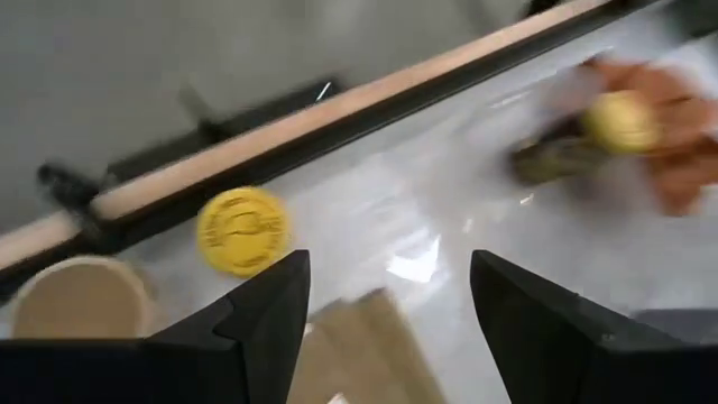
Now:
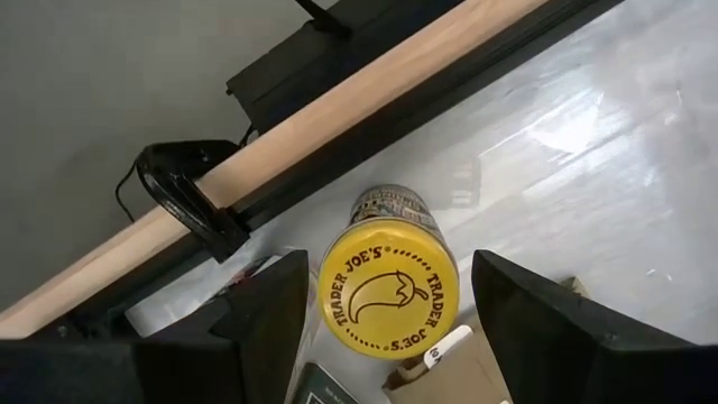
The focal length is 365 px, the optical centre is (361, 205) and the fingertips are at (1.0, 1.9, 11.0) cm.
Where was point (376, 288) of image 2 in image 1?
[237, 223]
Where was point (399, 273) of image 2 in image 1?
[253, 212]
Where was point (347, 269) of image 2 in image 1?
[217, 211]
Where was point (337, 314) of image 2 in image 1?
[209, 240]
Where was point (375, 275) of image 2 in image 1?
[237, 214]
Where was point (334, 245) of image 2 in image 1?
[207, 203]
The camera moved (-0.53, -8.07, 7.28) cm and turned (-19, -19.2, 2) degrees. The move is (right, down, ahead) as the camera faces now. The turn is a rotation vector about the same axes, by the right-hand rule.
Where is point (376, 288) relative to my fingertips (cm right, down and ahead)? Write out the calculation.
Match in image 1: (237, 223)
Lens distortion: small
Without the rotation = (237, 223) rotated by (19, 19.2, -2) degrees = (361, 103)
Shift in y = 103 - 288 = -185 px
Pixels from centre = 103 - 205 = -102 px
Depth = (focal length * move down - pixels from centre * move ahead) / shift = (365 * (-8.07) - (-102) * 7.28) / (-185) = (-2945.55 - (-742.56)) / (-185) = -2202.99 / (-185) = 11.9 cm
Right of the camera = (x - centre x) * depth / focal length = (376 - 361) * 11.9 / 365 = 0.5 cm
Down from the camera = (y - centre y) * depth / focal length = (288 - 205) * 11.9 / 365 = 2.7 cm
From the fingertips = (right, down, depth) - fingertips = (0.5, 2.7, 11.9) - (1.0, 1.9, 11.0) = (-0.5, 0.8, 0.9) cm
If I closed now, would that point be between the fingertips? maybe
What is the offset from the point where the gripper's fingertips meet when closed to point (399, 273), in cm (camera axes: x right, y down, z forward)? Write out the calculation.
Match in image 1: (253, 212)
Lens distortion: small
Without the rotation = (253, 212) rotated by (19, 19.2, -2) degrees = (375, 90)
Shift in y = 90 - 273 = -183 px
Pixels from centre = 90 - 205 = -115 px
Depth = (focal length * move down - pixels from centre * move ahead) / shift = (365 * (-8.07) - (-115) * 7.28) / (-183) = (-2945.55 - (-837.2)) / (-183) = -2108.35 / (-183) = 11.5 cm
Right of the camera = (x - centre x) * depth / focal length = (399 - 361) * 11.5 / 365 = 1.2 cm
Down from the camera = (y - centre y) * depth / focal length = (273 - 205) * 11.5 / 365 = 2.1 cm
From the fingertips = (right, down, depth) - fingertips = (1.2, 2.1, 11.5) - (1.0, 1.9, 11.0) = (0.2, 0.2, 0.5) cm
If I closed now, would that point be between the fingertips? yes
